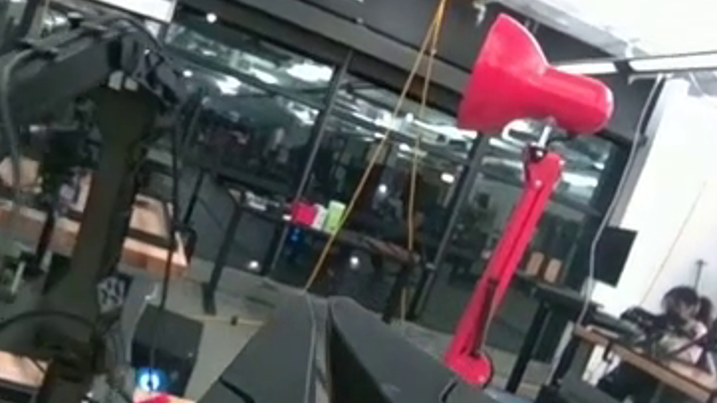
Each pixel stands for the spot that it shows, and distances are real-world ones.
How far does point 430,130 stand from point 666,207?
1.76 metres

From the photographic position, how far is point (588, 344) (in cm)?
372.3

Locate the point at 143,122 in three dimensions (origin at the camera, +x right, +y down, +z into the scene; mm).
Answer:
(-205, -76, 598)

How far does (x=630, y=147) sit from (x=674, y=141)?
288 millimetres

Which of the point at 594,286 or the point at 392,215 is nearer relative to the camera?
the point at 594,286

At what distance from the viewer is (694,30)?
12.885 feet

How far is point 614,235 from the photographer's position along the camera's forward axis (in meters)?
3.85

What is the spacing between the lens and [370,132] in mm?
4840

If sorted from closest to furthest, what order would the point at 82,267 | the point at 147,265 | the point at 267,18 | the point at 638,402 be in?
1. the point at 82,267
2. the point at 147,265
3. the point at 638,402
4. the point at 267,18

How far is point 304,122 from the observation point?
472.9 centimetres

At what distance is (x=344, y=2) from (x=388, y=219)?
63.34 inches

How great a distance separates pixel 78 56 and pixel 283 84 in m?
4.29

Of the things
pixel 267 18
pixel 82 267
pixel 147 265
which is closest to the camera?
pixel 82 267

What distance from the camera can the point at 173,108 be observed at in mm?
610

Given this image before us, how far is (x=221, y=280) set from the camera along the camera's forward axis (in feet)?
15.04

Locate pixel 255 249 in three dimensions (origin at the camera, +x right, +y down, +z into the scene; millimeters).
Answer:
(-755, 343, 4626)

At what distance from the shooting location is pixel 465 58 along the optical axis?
495.0 cm

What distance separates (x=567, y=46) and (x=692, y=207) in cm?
146.0

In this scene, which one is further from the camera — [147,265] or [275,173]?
[275,173]

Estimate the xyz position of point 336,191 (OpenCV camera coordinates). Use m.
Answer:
(-0.176, -0.074, 4.805)

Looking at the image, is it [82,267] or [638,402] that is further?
[638,402]

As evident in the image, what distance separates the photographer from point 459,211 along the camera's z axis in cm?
496.8

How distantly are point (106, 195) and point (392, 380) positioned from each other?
59.6 cm
